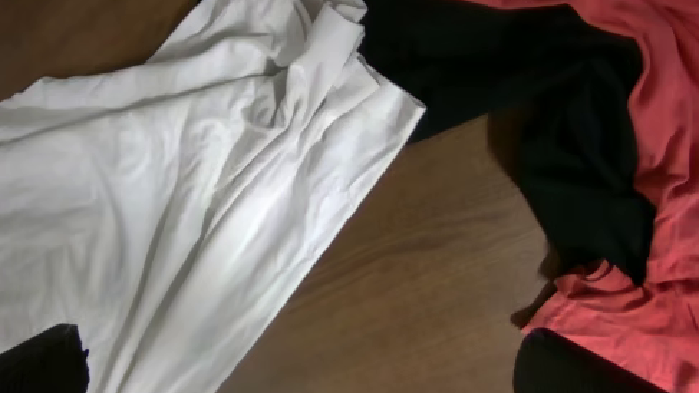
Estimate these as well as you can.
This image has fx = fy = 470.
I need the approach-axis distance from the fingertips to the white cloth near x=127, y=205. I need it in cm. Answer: 30.0cm forward.
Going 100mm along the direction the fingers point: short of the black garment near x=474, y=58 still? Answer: yes
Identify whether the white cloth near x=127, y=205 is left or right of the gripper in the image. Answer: My answer: left.
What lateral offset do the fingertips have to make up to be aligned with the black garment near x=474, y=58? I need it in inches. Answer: Maybe 4.7in to the right.
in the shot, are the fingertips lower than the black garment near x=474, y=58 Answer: Yes.
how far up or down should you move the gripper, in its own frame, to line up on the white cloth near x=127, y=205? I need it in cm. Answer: Shift 12.4cm down.
